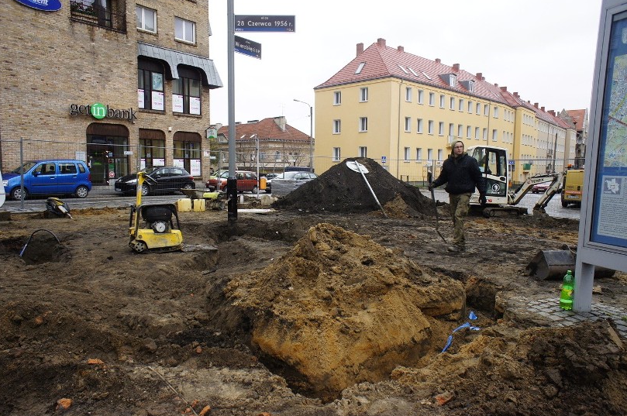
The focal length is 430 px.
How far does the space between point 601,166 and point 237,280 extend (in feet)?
14.1

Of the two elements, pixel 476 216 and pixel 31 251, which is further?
pixel 476 216

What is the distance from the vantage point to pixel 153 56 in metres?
26.2

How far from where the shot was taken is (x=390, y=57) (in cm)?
4404

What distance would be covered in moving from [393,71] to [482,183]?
35.1 m

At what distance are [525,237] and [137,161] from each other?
62.9 ft

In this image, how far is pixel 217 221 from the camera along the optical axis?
12152 millimetres

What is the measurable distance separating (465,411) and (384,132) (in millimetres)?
39834

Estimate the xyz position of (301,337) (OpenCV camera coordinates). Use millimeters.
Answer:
(-121, 1268, 4221)

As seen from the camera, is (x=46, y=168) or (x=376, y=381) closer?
(x=376, y=381)

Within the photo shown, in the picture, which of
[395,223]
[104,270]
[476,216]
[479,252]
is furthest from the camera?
[476,216]

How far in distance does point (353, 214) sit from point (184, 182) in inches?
431

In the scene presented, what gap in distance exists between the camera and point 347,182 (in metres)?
16.8

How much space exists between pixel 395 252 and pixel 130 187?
16874 millimetres

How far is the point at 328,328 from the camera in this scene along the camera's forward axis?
14.1 feet

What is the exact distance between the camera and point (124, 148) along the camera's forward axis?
24147 millimetres

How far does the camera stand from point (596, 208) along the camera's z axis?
14.3 ft

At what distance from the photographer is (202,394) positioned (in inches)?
130

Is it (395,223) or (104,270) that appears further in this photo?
(395,223)

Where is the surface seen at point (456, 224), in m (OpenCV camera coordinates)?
(2.84, 0.32, 8.53)

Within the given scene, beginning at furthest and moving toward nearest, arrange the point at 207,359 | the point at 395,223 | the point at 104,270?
the point at 395,223 > the point at 104,270 > the point at 207,359

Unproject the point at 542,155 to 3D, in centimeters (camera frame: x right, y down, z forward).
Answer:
(3859, -889, 7288)

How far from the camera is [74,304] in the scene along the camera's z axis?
486 centimetres
